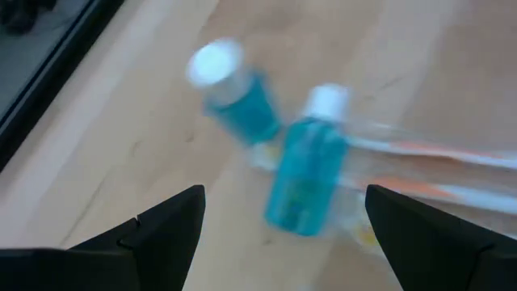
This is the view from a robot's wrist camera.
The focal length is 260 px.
I need the white cap at pixel <218, 76> at the blue mouthwash bottle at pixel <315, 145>. Do I move it left or right in the picture?
right
To reach the blue mouthwash bottle, which vertical direction in the picture must the white cap at pixel <218, 76> travel?
down
